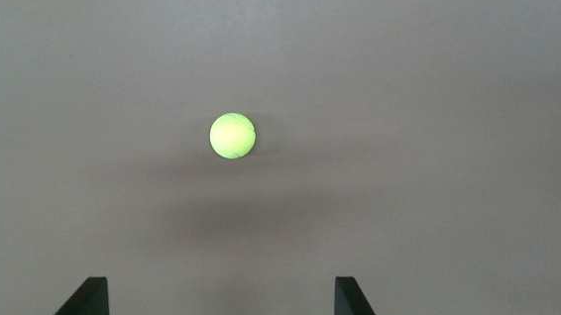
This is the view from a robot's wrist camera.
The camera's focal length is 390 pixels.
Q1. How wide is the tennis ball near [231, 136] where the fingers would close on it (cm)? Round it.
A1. about 6cm

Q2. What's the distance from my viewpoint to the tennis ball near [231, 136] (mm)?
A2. about 538mm

